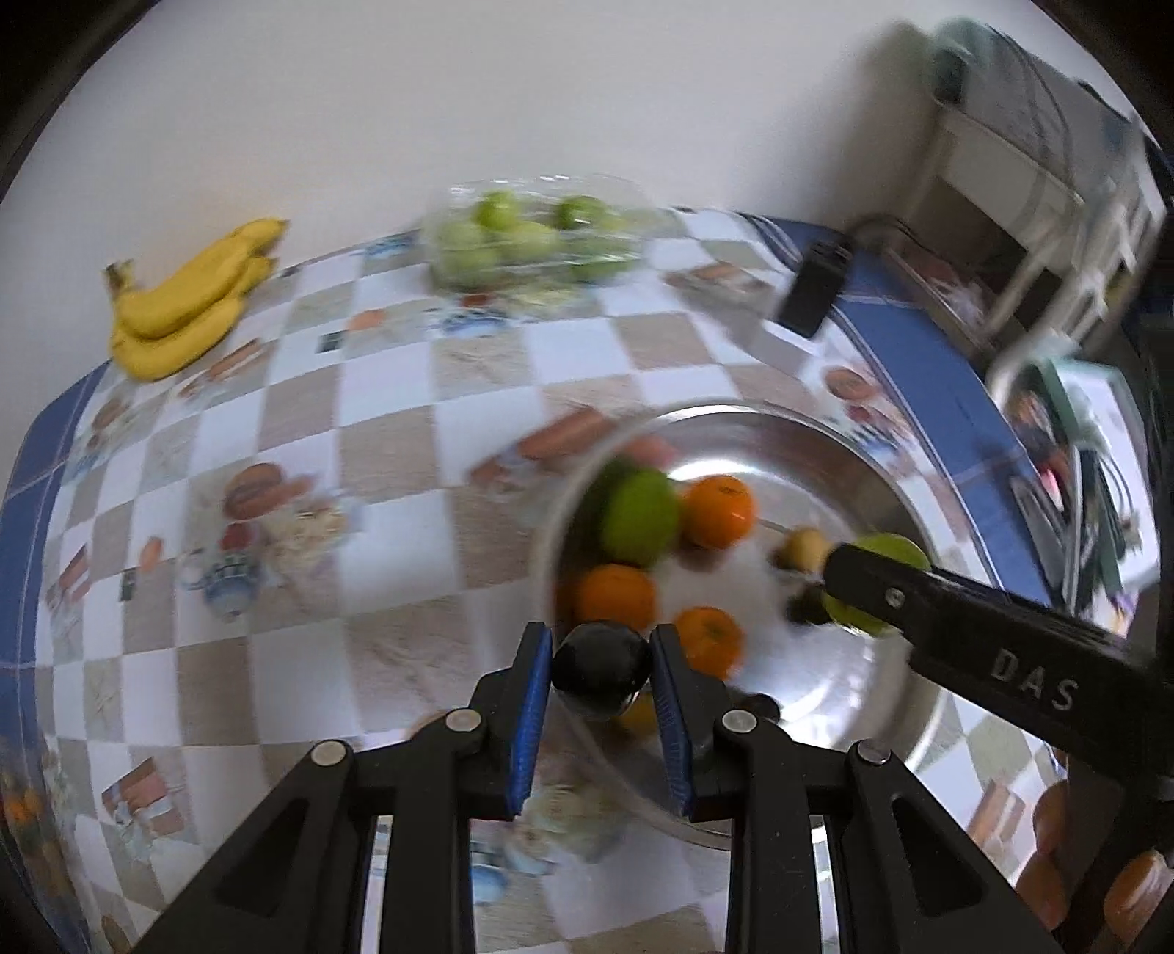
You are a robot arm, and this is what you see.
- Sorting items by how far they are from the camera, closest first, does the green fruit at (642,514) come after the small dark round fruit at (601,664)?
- yes
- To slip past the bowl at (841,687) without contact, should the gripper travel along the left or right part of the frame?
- left
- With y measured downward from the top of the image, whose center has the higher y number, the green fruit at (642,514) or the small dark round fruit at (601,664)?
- the small dark round fruit
